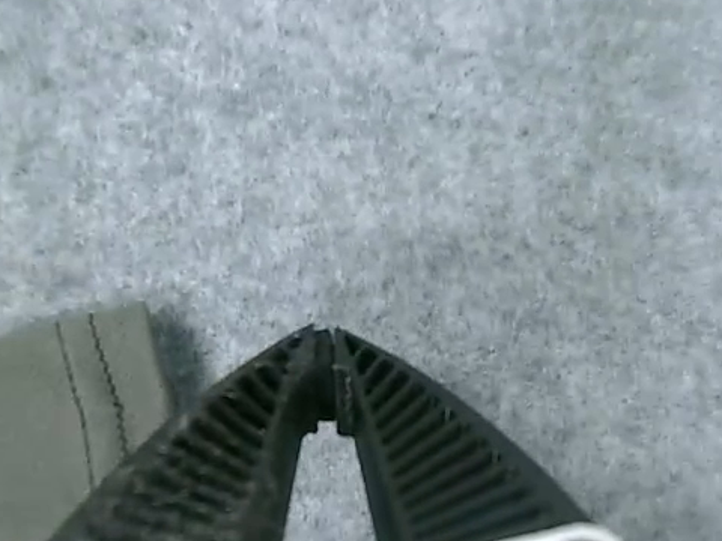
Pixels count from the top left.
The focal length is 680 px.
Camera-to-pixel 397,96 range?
17.4 centimetres.
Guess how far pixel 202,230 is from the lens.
16.2 centimetres.
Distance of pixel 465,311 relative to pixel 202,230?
6.7 centimetres.
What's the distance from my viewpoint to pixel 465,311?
16.9 centimetres.
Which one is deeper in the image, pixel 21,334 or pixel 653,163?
Pixel 653,163.
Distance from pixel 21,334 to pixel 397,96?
10.4 centimetres.
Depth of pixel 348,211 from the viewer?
16.8 centimetres.
